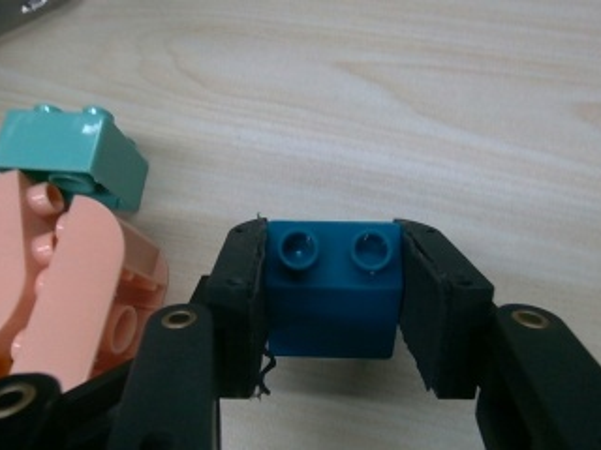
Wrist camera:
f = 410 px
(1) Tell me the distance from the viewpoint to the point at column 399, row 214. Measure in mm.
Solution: About 136 mm.
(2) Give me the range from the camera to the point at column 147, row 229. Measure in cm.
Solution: About 14.0 cm.
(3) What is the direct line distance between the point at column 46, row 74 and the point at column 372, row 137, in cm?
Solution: About 13.4 cm.
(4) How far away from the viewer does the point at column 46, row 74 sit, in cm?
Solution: About 16.3 cm.
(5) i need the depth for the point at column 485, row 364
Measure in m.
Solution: About 0.072 m.
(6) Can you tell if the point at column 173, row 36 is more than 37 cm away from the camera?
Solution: No.
